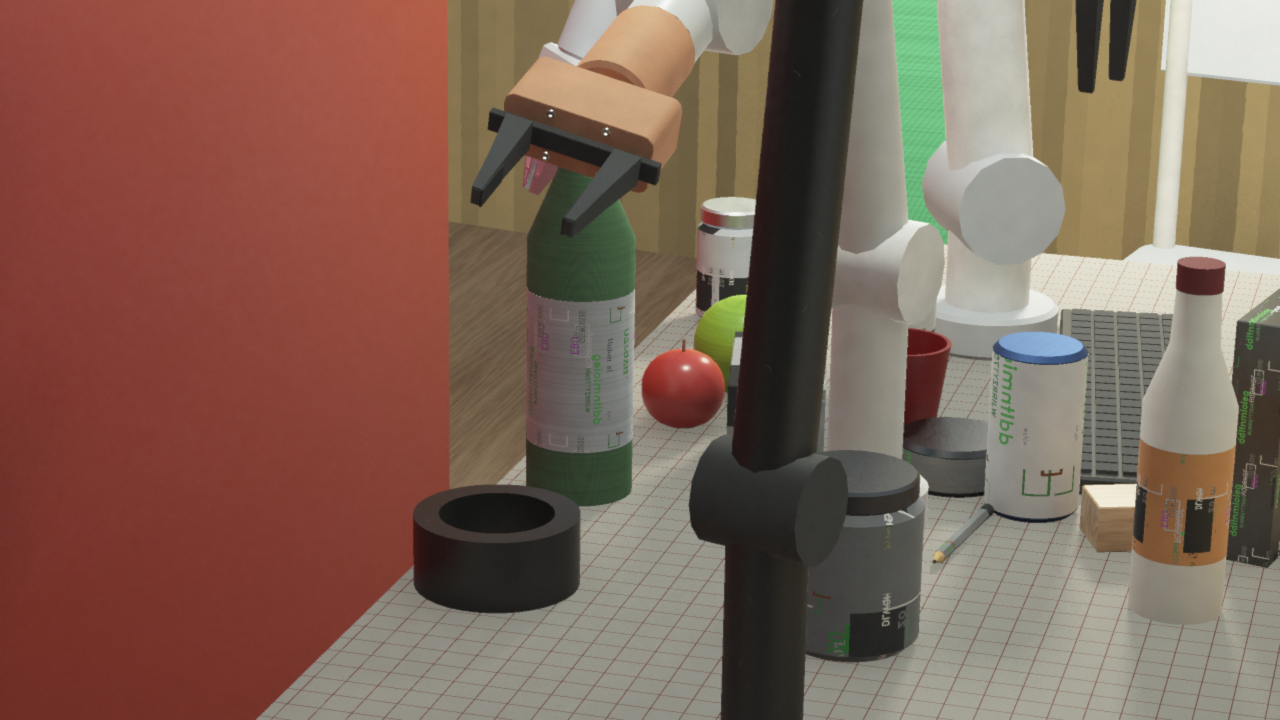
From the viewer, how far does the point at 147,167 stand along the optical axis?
7.105 feet

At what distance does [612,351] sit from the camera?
6.436 feet

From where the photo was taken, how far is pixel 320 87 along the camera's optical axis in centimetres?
248.1

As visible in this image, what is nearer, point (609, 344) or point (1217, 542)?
point (1217, 542)

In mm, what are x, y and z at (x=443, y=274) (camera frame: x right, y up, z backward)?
(-198, 86, -2839)

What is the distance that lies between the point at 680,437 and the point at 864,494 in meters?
0.447

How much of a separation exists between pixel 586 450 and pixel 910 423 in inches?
9.93

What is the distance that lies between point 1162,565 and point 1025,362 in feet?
0.669

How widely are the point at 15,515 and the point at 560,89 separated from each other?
63.3 centimetres

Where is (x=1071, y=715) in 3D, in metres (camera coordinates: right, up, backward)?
(0.254, -0.210, -1.665)

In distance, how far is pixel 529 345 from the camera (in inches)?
77.84

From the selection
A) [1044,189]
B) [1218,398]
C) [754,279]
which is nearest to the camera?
[754,279]

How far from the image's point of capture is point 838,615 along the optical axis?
1.720m

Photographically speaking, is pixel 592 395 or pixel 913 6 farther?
pixel 913 6

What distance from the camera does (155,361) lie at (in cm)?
221.4

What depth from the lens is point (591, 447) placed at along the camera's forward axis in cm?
197.6

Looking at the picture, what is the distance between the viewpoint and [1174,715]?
1667 millimetres
